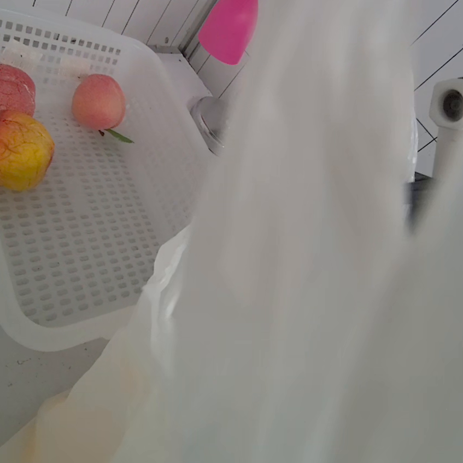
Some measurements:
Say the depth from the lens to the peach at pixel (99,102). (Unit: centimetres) 46.9 centimetres
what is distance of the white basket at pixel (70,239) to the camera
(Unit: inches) 15.7 inches
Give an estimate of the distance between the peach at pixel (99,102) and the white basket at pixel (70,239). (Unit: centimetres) 16.9 centimetres
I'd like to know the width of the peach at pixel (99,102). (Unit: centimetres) 6.6 centimetres
